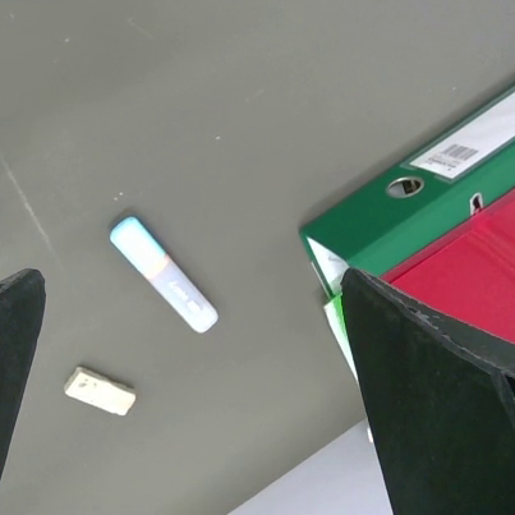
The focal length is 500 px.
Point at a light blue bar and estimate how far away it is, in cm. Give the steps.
Position in the image: (162, 275)
Edge pixels: (152, 285), (176, 264)
Apparent span = sqrt((176 - 152)^2 + (285 - 264)^2) = 32 px
True span ≈ 2.4 cm
Distance from the camera = focal length * true span / apparent span = 500 * 2.4 / 32 = 37.5 cm
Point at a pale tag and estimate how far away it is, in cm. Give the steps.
Position in the image: (100, 392)
Edge pixels: (94, 405), (107, 377)
Apparent span = sqrt((107 - 94)^2 + (405 - 377)^2) = 31 px
True span ≈ 2.4 cm
Distance from the camera = focal length * true span / apparent span = 500 * 2.4 / 31 = 38.7 cm
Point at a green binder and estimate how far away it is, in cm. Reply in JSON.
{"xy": [460, 178], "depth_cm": 39.2}
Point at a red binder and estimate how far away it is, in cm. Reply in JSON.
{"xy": [513, 272], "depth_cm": 44.5}
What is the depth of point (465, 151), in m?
0.41
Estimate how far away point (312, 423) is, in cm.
50.0
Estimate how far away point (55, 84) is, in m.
0.33
